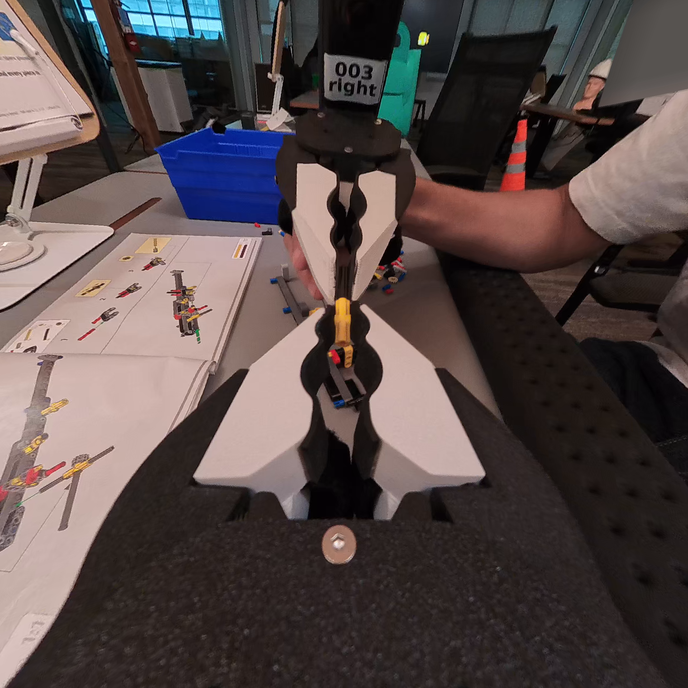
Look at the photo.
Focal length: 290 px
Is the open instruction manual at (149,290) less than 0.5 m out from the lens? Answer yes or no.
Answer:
yes
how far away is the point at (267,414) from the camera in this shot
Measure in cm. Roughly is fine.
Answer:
8 cm
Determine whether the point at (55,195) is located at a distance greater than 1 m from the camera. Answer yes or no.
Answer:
yes
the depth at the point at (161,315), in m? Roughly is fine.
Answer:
0.30 m
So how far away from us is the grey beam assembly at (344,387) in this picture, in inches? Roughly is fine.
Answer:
10 in
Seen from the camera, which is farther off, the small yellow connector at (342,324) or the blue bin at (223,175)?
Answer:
the blue bin
